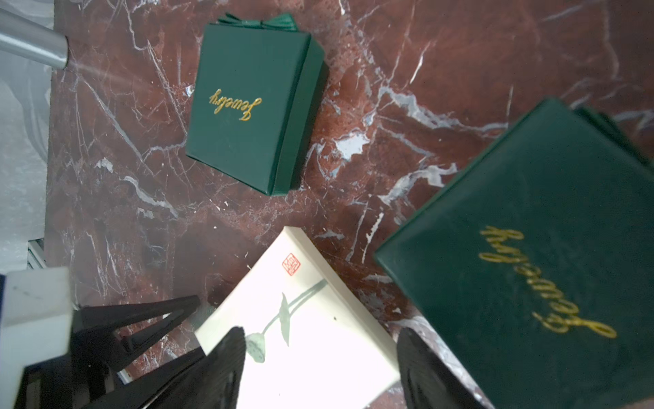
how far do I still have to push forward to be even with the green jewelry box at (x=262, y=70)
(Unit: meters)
0.089
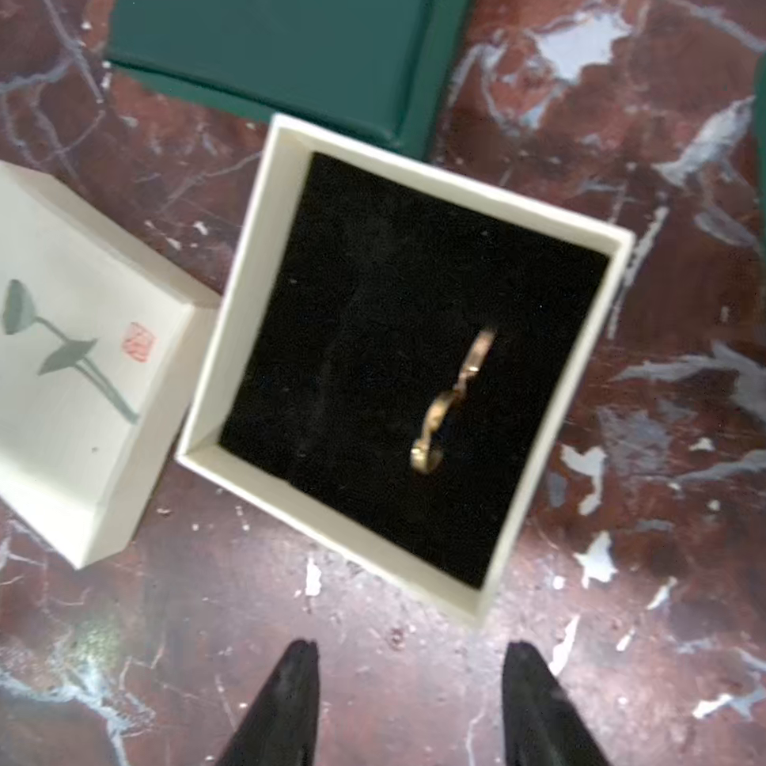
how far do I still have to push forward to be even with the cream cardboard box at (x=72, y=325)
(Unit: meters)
0.086
